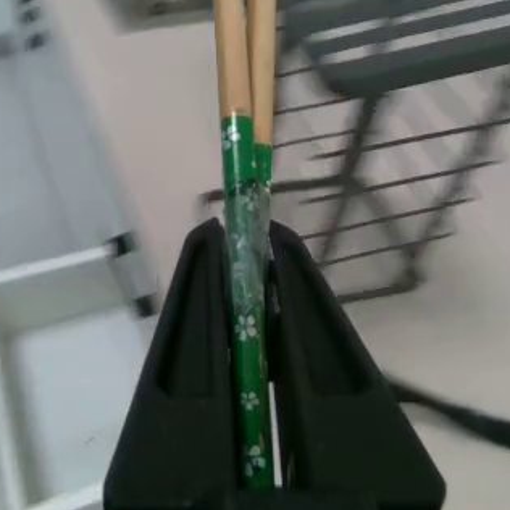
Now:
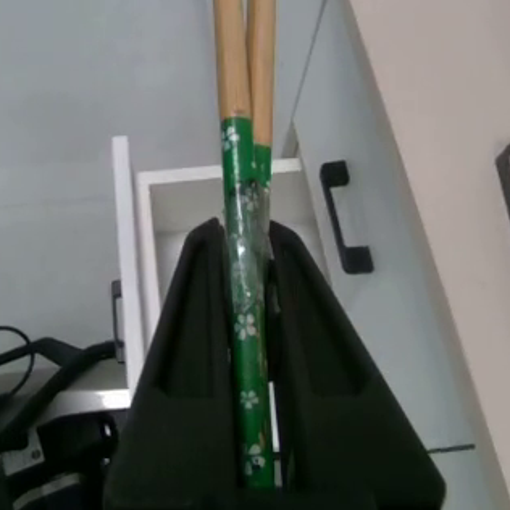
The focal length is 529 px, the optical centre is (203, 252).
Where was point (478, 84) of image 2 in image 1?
[165, 160]
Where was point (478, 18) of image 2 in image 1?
[164, 119]
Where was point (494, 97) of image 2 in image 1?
[176, 166]
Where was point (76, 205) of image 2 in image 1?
out of view
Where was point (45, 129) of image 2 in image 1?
out of view
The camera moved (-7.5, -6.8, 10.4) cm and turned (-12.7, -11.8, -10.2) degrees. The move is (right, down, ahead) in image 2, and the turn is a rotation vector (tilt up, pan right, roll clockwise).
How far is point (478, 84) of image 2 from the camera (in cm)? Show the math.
Same point in image 1: (165, 160)
Lens distortion: small
Without the rotation = (165, 160) rotated by (12.7, 11.8, 10.2) degrees = (305, 35)
Disparity in x = 305 - 478 = -173 px
Pixels from centre = 305 - 203 = 102 px
Depth = (focal length · move right - pixels from centre · move ahead) / disparity = (529 · (-7.5) - 102 · 10.4) / (-173) = (-3967.5 - 1060.8) / (-173) = -5028.3 / (-173) = 29.1 cm
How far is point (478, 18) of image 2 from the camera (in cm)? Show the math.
Same point in image 1: (164, 119)
Lens distortion: small
Without the rotation = (164, 119) rotated by (12.7, 11.8, 10.2) degrees = (313, -13)
Disparity in x = 313 - 478 = -165 px
Pixels from centre = 313 - 203 = 110 px
Depth = (focal length · move right - pixels from centre · move ahead) / disparity = (529 · (-7.5) - 110 · 10.4) / (-165) = (-3967.5 - 1144) / (-165) = -5111.5 / (-165) = 31.0 cm
